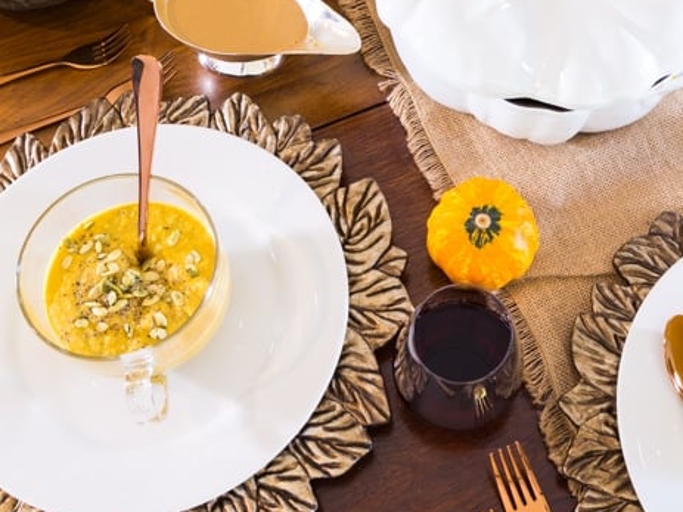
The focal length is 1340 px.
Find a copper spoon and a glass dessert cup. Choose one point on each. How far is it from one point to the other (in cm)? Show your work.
Copper spoon: pixel (145, 133), depth ≈ 72.3 cm
Glass dessert cup: pixel (152, 353), depth ≈ 67.1 cm
Gap across the image ≈ 11.2 cm
Depth gap = 72.3 - 67.1 = 5.2 cm
Straight-line distance = √(gap across the image² + depth gap²) = √(11.2² + 5.2²) = 12.3 cm
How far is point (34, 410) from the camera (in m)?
0.711
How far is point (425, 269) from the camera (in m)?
0.784
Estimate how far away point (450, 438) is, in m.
0.734
